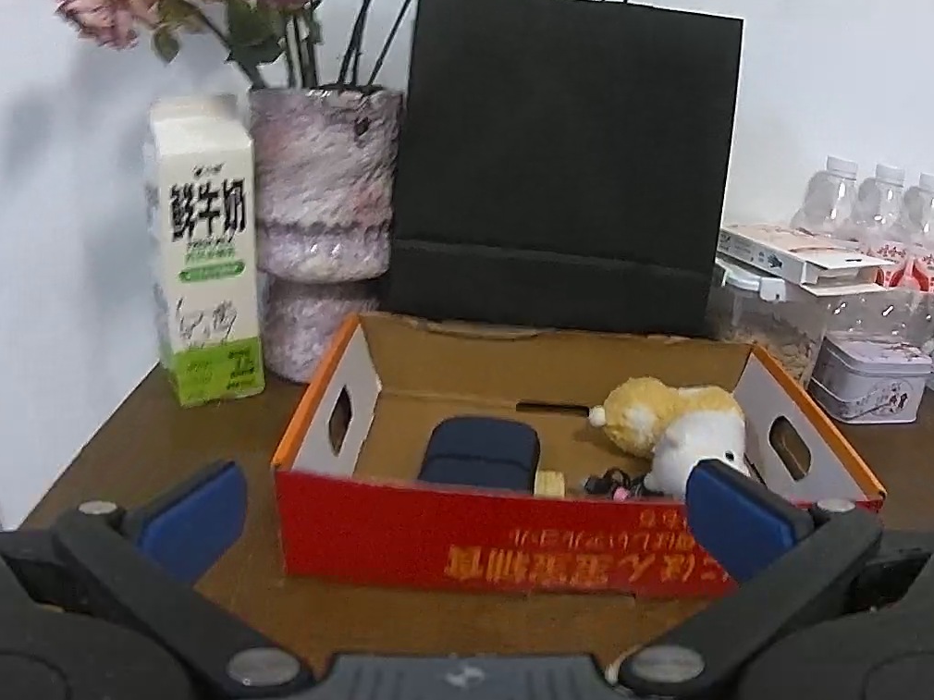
Input: Where along the depth axis is the tall black paper bag seen at (566, 132), counting from the camera?
(1) 50.8 centimeters
(2) 30.2 centimeters
Output: 1
Input: Is the width of the tall black paper bag seen at (566, 132) above 60 centimeters?
(1) No
(2) Yes
Output: 1
Input: Camera distance of the milk carton seen at (202, 182)?
(1) 9.3 centimeters
(2) 46.4 centimeters
(3) 15.9 centimeters
(4) 27.2 centimeters
Output: 2
